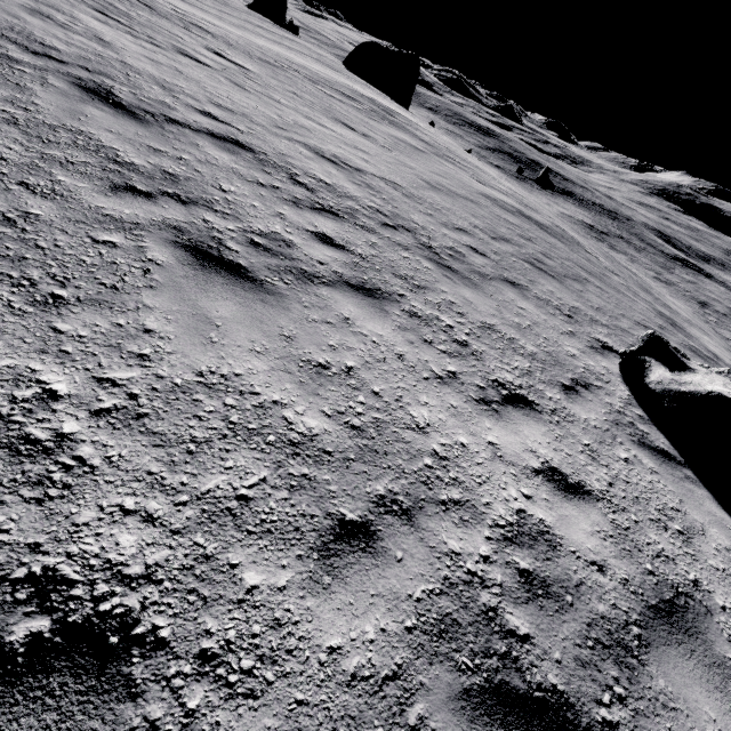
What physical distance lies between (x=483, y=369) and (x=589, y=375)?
2450 mm

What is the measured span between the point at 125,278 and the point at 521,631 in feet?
12.4

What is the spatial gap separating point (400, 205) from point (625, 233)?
9455cm

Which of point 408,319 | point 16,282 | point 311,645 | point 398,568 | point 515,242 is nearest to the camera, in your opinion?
point 311,645

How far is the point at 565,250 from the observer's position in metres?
13.2

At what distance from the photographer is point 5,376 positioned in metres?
2.04

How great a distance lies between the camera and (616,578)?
112 inches

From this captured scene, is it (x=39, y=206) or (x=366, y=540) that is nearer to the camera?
(x=366, y=540)

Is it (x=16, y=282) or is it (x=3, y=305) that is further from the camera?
(x=16, y=282)

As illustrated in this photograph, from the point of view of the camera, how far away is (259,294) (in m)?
3.57

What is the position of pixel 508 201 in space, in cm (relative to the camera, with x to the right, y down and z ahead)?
(646, -739, 1648)

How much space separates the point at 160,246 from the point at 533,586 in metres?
4.16

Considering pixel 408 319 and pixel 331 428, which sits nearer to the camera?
pixel 331 428

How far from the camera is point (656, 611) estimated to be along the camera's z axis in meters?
2.78

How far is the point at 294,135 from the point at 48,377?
831 cm

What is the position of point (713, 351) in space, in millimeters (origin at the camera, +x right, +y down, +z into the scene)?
(15790, -648, 16594)

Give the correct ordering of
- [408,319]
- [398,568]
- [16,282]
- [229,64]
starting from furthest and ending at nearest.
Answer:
[229,64]
[408,319]
[16,282]
[398,568]

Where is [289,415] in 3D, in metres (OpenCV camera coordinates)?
(-0.55, 0.36, 2.67)

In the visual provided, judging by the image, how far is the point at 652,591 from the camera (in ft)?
9.55

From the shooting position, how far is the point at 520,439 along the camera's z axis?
3.68 m

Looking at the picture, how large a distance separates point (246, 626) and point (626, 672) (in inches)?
95.4

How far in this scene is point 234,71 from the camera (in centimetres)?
1129

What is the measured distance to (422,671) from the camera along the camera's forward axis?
6.14 ft
